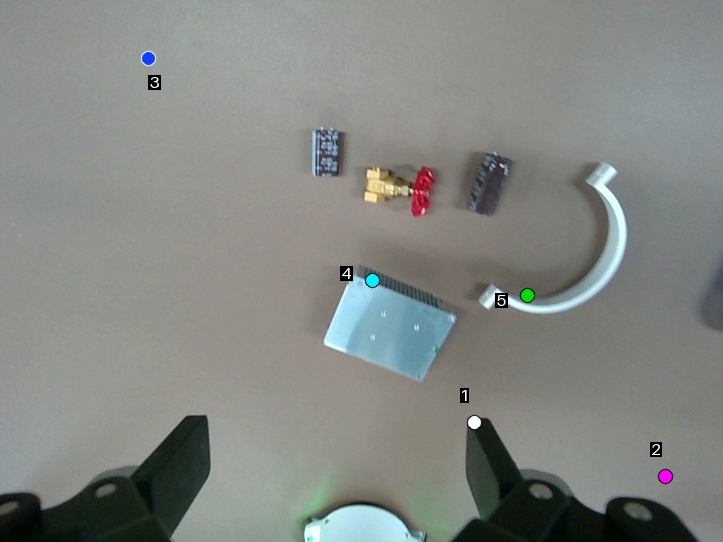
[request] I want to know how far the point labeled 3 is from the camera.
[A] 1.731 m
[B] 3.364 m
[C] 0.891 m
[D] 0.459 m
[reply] [D] 0.459 m
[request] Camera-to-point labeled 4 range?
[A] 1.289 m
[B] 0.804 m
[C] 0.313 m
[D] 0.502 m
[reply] [D] 0.502 m
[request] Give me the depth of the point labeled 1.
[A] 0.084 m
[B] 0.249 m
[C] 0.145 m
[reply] [C] 0.145 m
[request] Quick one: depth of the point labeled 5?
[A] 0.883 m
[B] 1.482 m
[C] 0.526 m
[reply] [C] 0.526 m
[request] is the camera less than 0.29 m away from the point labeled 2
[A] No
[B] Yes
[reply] [A] No
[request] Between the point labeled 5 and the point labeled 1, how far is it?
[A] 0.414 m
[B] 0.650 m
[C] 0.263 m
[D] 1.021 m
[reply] [A] 0.414 m
